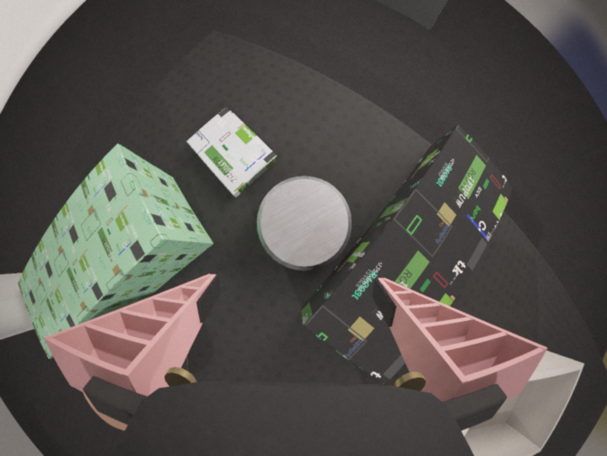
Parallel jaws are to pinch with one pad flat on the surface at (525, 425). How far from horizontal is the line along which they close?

approximately 0 degrees

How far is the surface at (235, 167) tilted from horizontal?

approximately 0 degrees

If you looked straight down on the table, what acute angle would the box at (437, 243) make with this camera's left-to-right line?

approximately 49 degrees

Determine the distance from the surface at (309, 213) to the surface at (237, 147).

approximately 0.11 metres

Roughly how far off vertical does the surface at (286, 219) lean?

approximately 90 degrees

